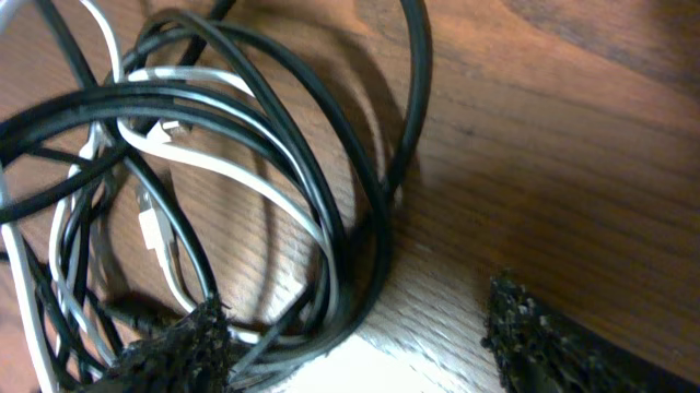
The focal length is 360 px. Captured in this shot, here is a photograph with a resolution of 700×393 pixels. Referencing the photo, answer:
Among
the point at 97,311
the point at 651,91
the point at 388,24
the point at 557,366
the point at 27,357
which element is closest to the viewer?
the point at 557,366

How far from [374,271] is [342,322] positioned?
0.019 metres

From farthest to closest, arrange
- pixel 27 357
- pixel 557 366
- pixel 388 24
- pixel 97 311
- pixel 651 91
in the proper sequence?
pixel 27 357 > pixel 97 311 > pixel 388 24 > pixel 651 91 > pixel 557 366

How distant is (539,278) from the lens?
0.313 feet

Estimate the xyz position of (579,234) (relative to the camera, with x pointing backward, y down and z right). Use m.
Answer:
(-0.092, 0.010, 0.061)

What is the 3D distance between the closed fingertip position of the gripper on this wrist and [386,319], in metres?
0.023

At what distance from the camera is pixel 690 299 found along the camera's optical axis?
0.084m

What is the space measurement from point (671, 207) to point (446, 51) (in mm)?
69

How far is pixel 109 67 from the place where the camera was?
0.510 ft

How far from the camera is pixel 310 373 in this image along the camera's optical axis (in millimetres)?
124

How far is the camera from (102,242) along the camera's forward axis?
16.3 centimetres

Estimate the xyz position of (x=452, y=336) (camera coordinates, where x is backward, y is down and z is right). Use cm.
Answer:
(-10.5, 4.2, 3.1)

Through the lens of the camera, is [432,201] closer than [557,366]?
No

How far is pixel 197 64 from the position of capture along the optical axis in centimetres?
13.5

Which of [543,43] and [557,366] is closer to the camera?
[557,366]

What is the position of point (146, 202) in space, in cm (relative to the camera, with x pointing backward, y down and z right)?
(-14.6, 0.3, -8.3)

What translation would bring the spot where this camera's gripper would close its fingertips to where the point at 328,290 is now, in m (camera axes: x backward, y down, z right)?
(-0.016, -0.005, -0.005)

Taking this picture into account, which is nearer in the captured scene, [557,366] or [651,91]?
[557,366]

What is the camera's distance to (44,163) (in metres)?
0.177

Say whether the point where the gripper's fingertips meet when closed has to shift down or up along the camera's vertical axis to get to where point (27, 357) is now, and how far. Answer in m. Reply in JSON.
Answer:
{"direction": "down", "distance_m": 0.053}

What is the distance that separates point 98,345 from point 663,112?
219 millimetres

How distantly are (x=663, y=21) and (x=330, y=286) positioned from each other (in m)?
0.107

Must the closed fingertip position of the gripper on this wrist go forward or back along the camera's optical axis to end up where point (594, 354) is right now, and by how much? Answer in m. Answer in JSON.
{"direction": "back", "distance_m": 0.035}

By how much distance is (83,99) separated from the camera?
94mm

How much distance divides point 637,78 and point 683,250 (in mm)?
43

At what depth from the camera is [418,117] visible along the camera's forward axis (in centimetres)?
10.2

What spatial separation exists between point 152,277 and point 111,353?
0.043 m
